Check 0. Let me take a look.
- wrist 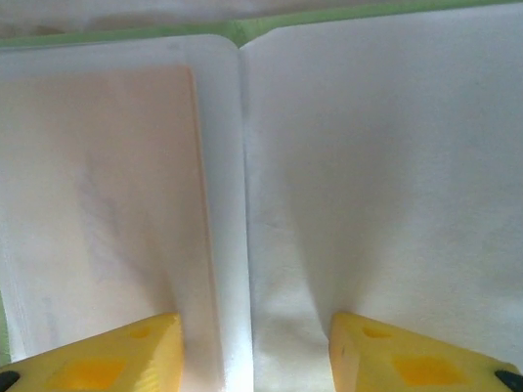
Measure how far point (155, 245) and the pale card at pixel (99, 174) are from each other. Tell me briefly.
Just about 24 mm.
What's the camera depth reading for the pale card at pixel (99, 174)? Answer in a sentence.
That's 101 mm.
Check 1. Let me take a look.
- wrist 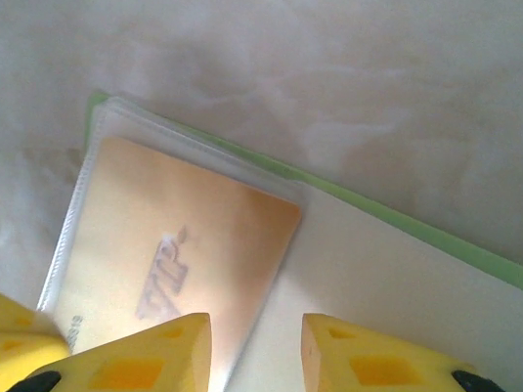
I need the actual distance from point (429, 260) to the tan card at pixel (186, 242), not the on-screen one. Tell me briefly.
Estimated: 70 mm.
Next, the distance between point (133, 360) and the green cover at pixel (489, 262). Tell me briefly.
Somewhere around 75 mm.
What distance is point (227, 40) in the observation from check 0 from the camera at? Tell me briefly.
86 mm or so.
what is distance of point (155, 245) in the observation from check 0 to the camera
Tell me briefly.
About 101 mm from the camera.
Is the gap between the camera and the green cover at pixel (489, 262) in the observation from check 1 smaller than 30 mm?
no
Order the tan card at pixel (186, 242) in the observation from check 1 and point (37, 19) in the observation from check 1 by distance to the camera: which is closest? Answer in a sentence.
The nearer one is the tan card at pixel (186, 242) in the observation from check 1.
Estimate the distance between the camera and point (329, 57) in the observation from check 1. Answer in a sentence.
It's about 93 mm away.
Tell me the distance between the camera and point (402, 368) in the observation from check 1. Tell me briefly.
Approximately 70 mm.
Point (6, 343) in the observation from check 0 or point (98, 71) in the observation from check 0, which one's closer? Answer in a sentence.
Point (98, 71) in the observation from check 0 is closer.
